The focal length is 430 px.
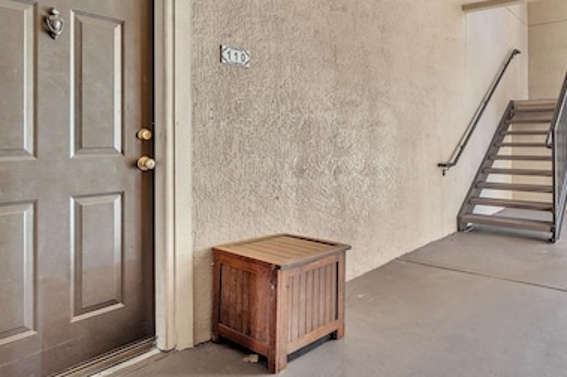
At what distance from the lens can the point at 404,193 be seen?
3752mm

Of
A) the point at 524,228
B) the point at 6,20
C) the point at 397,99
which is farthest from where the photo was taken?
the point at 524,228

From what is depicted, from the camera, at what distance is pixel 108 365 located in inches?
81.9

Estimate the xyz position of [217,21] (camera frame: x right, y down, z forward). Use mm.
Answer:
(-327, -857, 2190)

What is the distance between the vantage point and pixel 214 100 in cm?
222

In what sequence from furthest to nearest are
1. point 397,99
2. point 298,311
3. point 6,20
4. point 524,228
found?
1. point 524,228
2. point 397,99
3. point 298,311
4. point 6,20

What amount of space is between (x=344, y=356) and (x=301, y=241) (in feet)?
2.07

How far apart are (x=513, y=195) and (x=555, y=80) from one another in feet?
6.07

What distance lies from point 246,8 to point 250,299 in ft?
4.96

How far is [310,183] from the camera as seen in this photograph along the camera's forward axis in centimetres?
281

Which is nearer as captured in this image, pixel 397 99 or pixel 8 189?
pixel 8 189

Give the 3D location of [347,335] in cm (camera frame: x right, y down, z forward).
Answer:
(35, 77, 234)

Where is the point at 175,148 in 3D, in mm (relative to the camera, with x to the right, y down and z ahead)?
(-489, -194, 2088)

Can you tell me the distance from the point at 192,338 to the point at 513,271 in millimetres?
2431

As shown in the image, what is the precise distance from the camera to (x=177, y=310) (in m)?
2.21

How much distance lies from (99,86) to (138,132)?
260mm

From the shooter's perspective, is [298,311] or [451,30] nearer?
[298,311]

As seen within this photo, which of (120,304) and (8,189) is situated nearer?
(8,189)

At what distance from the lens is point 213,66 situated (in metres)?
2.19

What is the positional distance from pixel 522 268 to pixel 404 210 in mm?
1049

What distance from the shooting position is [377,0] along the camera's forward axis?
3266 millimetres

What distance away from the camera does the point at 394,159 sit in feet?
11.7

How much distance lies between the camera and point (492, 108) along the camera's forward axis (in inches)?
210
